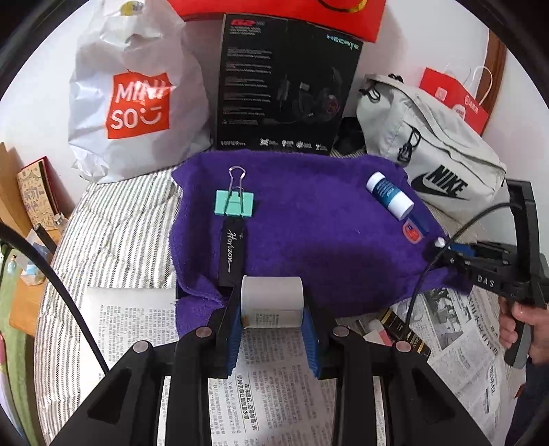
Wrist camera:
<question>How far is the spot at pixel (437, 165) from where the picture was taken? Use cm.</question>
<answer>Around 26.6 cm.</answer>
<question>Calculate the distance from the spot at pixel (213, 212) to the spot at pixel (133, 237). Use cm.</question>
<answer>Around 9.7 cm.</answer>
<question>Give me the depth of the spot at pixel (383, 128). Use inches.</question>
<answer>Around 11.5 in.</answer>
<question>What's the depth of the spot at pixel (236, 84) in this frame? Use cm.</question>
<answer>Around 24.0 cm.</answer>
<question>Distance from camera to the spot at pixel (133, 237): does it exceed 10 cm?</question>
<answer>Yes.</answer>
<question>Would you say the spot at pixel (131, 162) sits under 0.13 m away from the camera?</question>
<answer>No.</answer>
